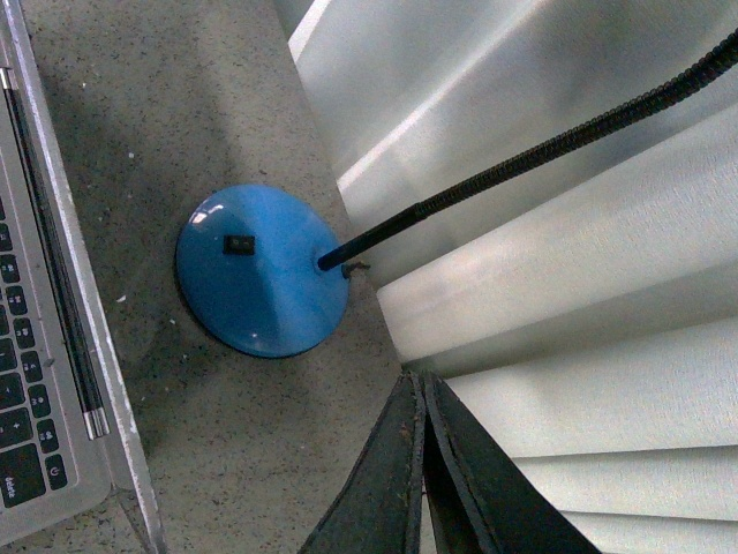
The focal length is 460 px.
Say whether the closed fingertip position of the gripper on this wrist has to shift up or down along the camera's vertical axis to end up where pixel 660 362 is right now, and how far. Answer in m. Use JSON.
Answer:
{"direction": "down", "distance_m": 0.023}

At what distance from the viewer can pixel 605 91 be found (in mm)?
274

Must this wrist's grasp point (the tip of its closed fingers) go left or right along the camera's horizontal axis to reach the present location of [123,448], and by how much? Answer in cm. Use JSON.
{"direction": "left", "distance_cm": 5.2}

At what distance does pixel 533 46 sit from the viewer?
0.914ft

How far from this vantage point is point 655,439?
25.2cm

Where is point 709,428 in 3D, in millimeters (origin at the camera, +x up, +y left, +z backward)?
(-74, -172, -230)

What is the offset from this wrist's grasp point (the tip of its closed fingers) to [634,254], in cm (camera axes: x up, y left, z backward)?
(3.8, -13.9, -15.2)

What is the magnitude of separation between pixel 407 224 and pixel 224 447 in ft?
0.62

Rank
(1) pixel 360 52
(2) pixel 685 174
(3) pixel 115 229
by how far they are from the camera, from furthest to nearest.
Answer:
(1) pixel 360 52
(3) pixel 115 229
(2) pixel 685 174

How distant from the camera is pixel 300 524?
12.37 inches

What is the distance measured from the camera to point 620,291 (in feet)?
0.89

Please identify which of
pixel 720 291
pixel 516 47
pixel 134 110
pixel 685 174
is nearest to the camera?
pixel 685 174

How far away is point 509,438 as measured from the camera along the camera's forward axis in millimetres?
336

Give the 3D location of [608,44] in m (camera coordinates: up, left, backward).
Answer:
(0.136, -0.136, -0.260)

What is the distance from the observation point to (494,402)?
1.150 feet

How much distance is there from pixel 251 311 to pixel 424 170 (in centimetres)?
17.6

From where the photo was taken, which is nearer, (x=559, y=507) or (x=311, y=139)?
(x=559, y=507)

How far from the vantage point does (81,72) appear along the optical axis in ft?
1.07

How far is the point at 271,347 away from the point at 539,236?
0.20 meters

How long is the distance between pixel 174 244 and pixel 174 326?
0.06m

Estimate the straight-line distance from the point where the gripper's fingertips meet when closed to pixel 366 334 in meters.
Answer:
0.31

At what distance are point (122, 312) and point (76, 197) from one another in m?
0.08

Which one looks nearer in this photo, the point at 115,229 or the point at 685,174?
the point at 685,174

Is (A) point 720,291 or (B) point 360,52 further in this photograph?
(B) point 360,52

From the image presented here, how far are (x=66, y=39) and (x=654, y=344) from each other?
0.45 m

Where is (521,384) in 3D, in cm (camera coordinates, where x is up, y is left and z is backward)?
(-7.4, -11.1, -33.3)

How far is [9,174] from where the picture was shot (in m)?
0.27
